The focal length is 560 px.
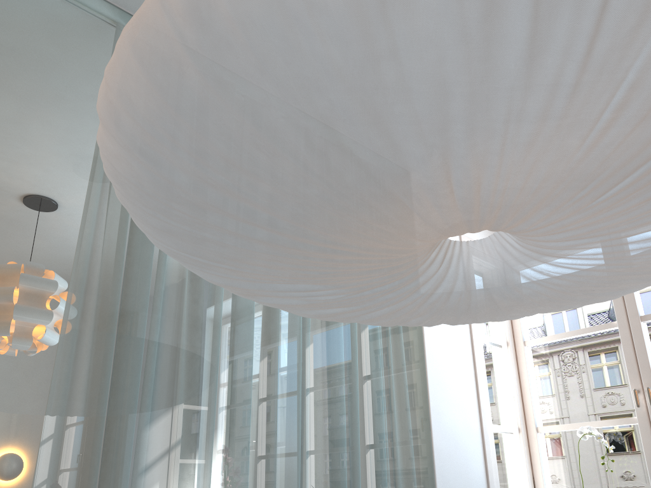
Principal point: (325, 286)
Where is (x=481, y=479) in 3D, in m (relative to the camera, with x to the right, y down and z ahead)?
(0.82, 1.01, 2.95)

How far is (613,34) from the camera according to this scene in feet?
2.05

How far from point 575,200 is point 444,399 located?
2181 millimetres

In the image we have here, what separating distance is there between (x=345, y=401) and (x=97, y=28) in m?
1.75

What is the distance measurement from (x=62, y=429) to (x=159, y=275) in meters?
0.59

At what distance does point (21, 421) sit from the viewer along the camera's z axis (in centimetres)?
154

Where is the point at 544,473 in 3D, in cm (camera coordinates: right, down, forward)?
(789, 674, 2026)

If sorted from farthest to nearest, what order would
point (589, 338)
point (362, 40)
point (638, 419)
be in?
point (589, 338)
point (638, 419)
point (362, 40)

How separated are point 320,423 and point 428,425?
0.73m

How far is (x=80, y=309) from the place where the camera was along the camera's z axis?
1.74 metres

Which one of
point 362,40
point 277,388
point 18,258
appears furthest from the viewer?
point 277,388

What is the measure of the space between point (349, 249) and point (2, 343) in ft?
3.62

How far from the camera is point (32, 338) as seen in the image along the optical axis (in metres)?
1.62

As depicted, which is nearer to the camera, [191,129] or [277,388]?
[191,129]

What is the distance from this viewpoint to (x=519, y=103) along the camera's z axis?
27.3 inches

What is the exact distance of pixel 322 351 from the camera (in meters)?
2.40

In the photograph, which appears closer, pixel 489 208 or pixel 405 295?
pixel 489 208

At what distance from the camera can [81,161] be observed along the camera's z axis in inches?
73.7

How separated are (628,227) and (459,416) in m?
2.16

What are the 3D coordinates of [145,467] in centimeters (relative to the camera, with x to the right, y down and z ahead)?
(-56, 56, 174)

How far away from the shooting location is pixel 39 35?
189 centimetres

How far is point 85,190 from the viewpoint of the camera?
1.85 meters

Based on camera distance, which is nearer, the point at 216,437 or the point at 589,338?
the point at 216,437
